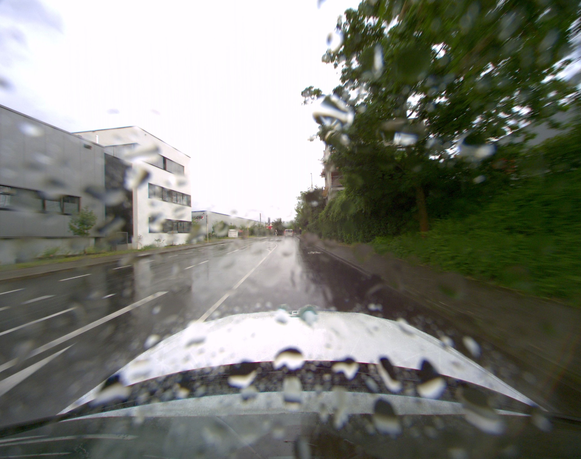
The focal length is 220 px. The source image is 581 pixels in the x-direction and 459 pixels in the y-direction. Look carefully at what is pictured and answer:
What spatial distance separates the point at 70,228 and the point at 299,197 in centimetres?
4590

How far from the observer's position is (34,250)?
13526 mm

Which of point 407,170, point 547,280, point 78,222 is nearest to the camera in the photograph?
point 547,280

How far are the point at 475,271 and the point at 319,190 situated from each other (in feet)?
104

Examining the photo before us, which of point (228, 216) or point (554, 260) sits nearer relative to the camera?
point (554, 260)

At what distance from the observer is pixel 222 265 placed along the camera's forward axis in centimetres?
956

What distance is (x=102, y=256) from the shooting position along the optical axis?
12.9 m

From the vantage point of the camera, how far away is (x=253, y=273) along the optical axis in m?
7.64

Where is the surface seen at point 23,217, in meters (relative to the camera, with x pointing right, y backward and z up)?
(-16.20, -12.98, 0.62)

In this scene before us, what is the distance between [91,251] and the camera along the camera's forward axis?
14.4 m

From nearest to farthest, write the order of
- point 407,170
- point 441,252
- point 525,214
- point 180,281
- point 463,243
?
1. point 525,214
2. point 463,243
3. point 441,252
4. point 407,170
5. point 180,281

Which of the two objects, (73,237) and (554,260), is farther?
(73,237)

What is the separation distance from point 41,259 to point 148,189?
43.6ft

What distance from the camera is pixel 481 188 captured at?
788 cm

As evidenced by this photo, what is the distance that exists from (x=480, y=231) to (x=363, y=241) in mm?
7953

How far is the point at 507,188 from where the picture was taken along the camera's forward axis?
6.38 metres

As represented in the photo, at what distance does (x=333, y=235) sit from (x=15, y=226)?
21.6m

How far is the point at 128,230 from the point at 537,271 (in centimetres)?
2721

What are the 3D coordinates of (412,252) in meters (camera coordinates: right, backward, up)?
(4.48, -8.27, -0.91)

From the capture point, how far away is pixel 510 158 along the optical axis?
731 cm

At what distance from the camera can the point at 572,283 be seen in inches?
143

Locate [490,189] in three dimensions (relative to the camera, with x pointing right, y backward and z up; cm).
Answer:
(709, -786, 140)

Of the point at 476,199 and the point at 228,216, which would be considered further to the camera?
the point at 228,216
